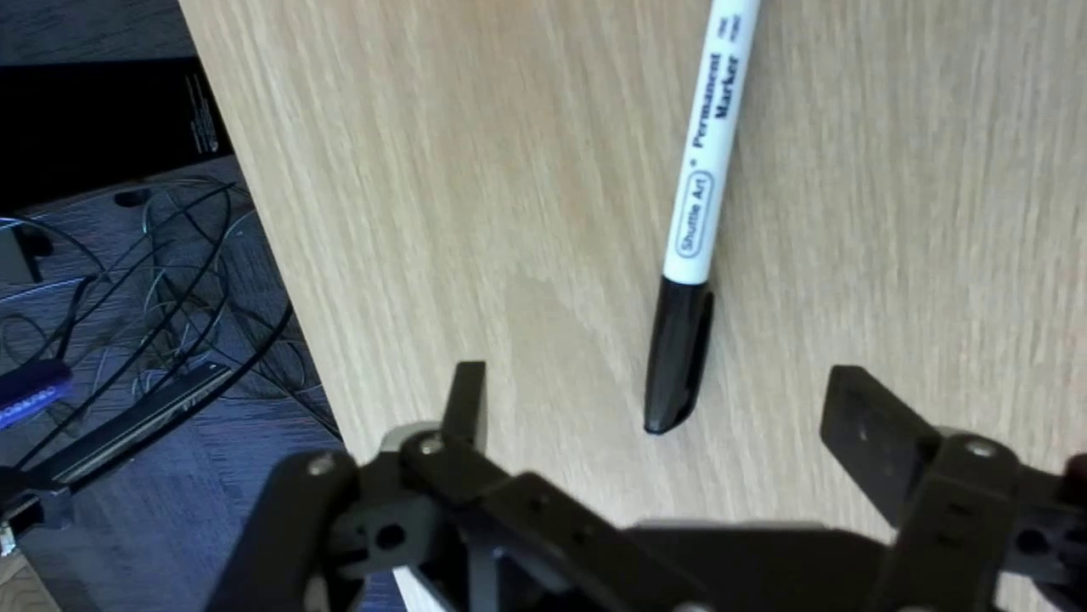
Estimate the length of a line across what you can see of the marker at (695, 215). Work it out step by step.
Real size: about 1.3 cm
Edge pixels: (674, 212), (719, 219)
Size in pixels = sqrt((719 - 674)^2 + (219 - 212)^2) = 46 px
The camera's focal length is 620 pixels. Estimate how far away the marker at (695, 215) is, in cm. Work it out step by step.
Distance from the camera = focal length * real size / size in pixels = 620 * 1.3 / 46 = 17.5 cm
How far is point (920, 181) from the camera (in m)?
0.168
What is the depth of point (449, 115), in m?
0.186
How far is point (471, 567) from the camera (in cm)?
9.7
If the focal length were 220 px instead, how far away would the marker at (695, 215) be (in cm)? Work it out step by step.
Distance from the camera = focal length * real size / size in pixels = 220 * 1.3 / 46 = 6.2 cm
